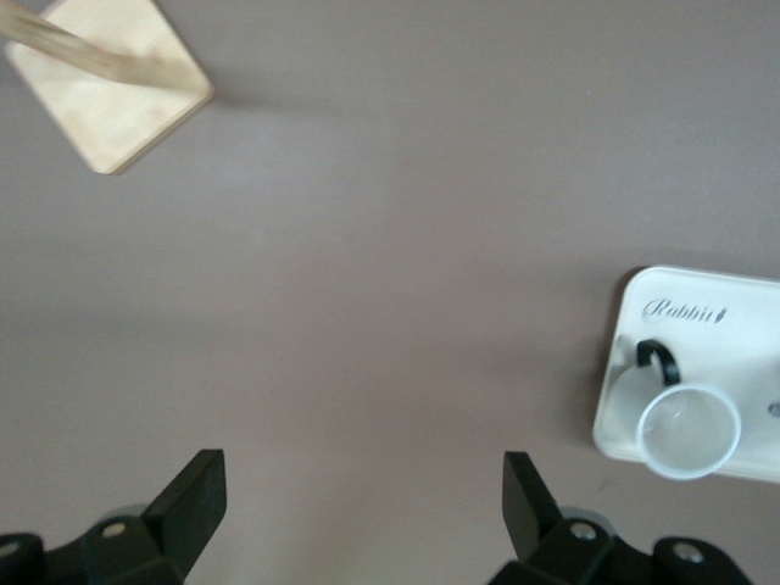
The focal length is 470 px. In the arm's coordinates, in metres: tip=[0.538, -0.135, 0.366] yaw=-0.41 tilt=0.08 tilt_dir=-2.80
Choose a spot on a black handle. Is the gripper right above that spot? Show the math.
Black handle: pixel (646, 347)
Where the gripper would land: (403, 306)
Error right in the image ≈ 0.254 m
Error up in the image ≈ -0.041 m
Image right, in the arm's axes = (cos(yaw), sin(yaw)) = (cos(-0.41), sin(-0.41)) = (0.917, -0.399)
Image up, in the arm's axes = (-sin(yaw), cos(yaw)) = (0.399, 0.917)
Move = error right * image right + error up * image up = 0.254 * (0.917, -0.399) + (-0.041) * (0.399, 0.917) = (0.217, -0.139) m
Target = tip + move = (0.538, -0.135) + (0.217, -0.139) = (0.755, -0.274) m
Length of the move = sqrt(0.217^2 + (-0.139)^2) = 0.258 m
Lined up (within 0.02 m)? 0.258 >= 0.02, so no
